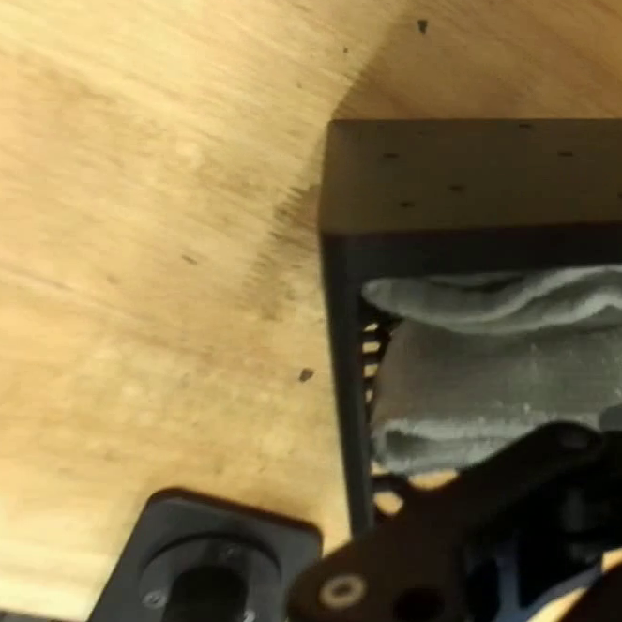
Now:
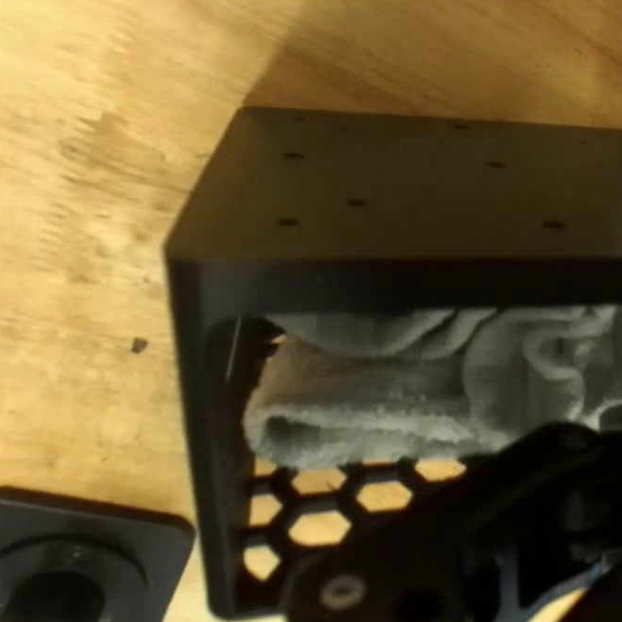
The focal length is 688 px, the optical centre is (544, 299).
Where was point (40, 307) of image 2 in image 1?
[234, 338]
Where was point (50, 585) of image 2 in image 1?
[206, 577]
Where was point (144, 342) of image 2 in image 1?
[310, 373]
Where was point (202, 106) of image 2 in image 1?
hidden
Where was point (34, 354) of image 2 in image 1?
[222, 377]
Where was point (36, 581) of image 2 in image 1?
[194, 572]
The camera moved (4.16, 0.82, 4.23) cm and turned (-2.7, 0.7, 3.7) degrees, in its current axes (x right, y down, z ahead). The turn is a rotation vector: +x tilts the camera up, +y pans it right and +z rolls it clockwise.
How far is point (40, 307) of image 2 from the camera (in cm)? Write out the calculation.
Same point in image 1: (234, 338)
Lens distortion: small
Without the rotation = (234, 338) rotated by (2.7, -0.7, -3.7) degrees = (227, 326)
Disparity in x = 227 - 40 = 187 px
Pixels from centre = 227 - 544 = -317 px
Depth = (focal length * move right - pixels from centre * move ahead) / disparity = (688 * 4.16 - (-317) * 4.23) / 187 = (2862.08 - (-1340.91)) / 187 = 4202.99 / 187 = 22.5 cm
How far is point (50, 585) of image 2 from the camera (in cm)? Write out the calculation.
Same point in image 1: (206, 577)
Lens distortion: small
Without the rotation = (206, 577) rotated by (2.7, -0.7, -3.7) degrees = (219, 563)
Disparity in x = 219 - 50 = 169 px
Pixels from centre = 219 - 544 = -325 px
Depth = (focal length * move right - pixels from centre * move ahead) / disparity = (688 * 4.16 - (-325) * 4.23) / 169 = (2862.08 - (-1374.75)) / 169 = 4236.83 / 169 = 25.1 cm
